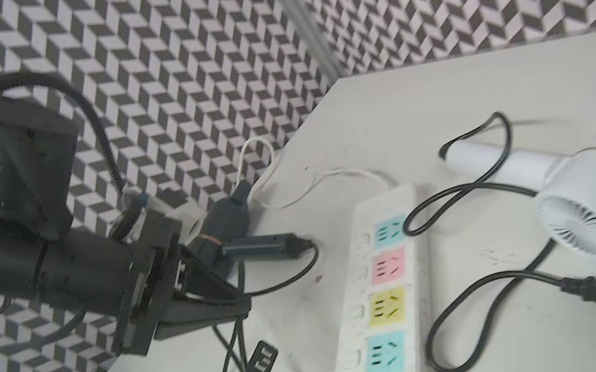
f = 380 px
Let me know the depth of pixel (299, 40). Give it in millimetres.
approximately 810 mm
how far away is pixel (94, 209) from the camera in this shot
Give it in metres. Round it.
approximately 0.63 m
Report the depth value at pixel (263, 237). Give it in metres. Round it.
approximately 0.51 m
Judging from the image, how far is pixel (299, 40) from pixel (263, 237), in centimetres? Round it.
approximately 45 cm
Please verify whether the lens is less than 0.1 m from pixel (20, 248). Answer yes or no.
no
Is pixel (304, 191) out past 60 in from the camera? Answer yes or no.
no
